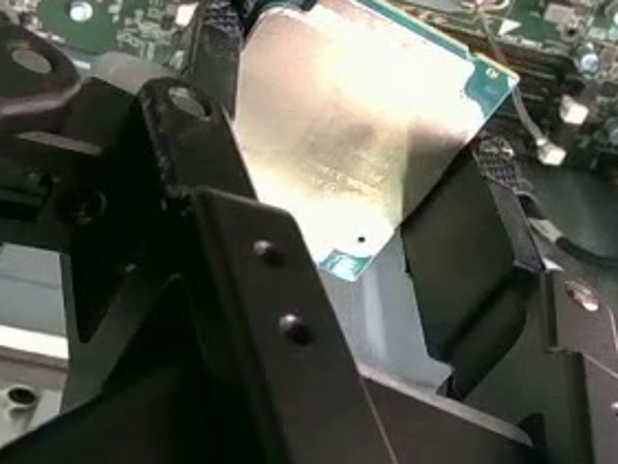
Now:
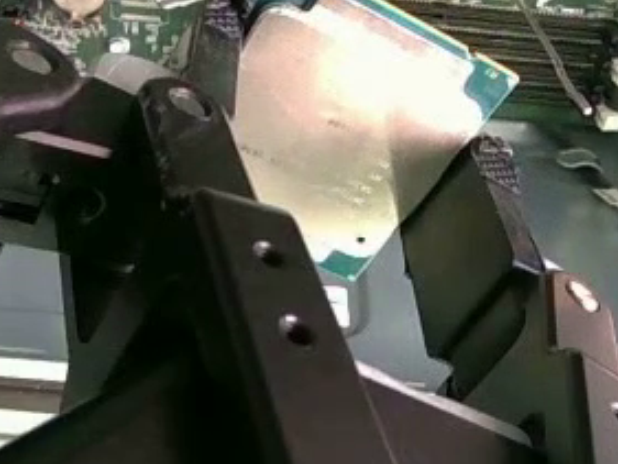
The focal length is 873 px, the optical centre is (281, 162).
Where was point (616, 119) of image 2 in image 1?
[558, 154]
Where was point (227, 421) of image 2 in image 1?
on the gripper
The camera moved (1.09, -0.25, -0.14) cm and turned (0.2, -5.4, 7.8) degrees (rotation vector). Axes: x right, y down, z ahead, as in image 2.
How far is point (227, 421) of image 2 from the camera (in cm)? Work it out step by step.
Same point in image 1: it moves with the camera, so can't triangulate
Depth by eye ≈ 7.4 cm
